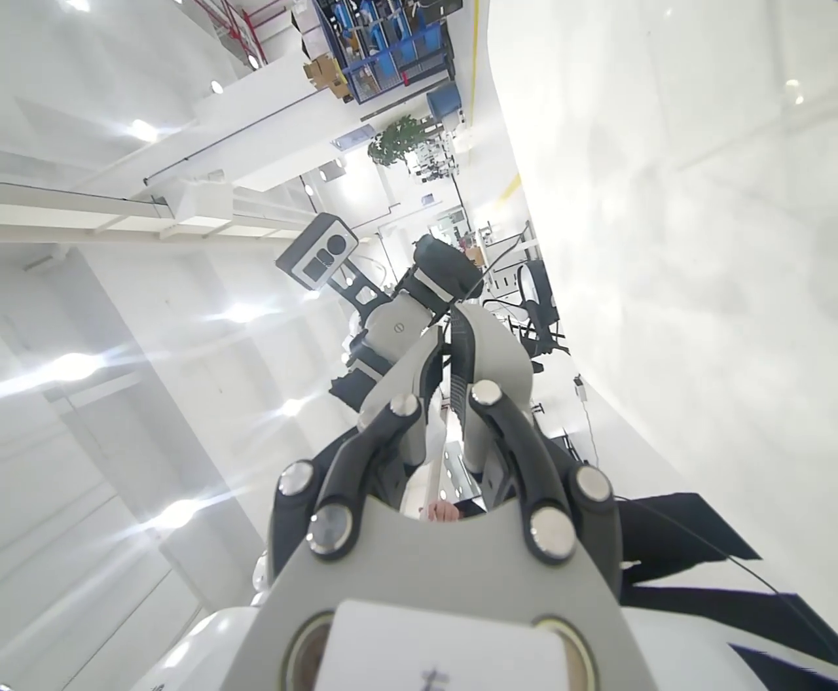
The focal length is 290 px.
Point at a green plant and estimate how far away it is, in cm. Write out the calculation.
Pixel: (402, 135)
Edges: (375, 161), (417, 121)
Apparent span = sqrt((417 - 375)**2 + (161 - 121)**2) = 58 px
True span ~ 104.9 cm
Distance from the camera = focal length * true span / apparent span = 290 * 104.9 / 58 = 524.5 cm
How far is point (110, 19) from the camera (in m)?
3.28
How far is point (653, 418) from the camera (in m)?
0.31
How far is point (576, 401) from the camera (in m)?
3.99
